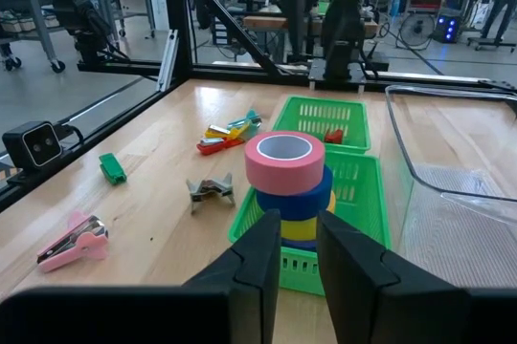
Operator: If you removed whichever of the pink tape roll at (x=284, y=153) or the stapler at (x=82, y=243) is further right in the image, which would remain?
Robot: the stapler
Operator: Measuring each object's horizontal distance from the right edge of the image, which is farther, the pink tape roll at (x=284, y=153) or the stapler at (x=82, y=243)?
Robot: the stapler
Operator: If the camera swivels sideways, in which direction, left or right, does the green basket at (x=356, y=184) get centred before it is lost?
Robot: right
